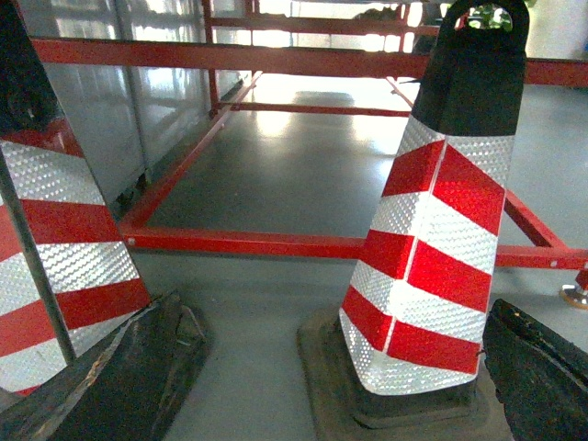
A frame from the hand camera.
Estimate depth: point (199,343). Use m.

0.718 m

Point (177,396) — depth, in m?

0.640 m

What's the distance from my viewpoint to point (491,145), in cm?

44.6 cm

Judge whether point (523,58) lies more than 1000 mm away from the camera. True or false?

false

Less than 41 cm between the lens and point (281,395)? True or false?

false

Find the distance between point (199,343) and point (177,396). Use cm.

10.6 cm

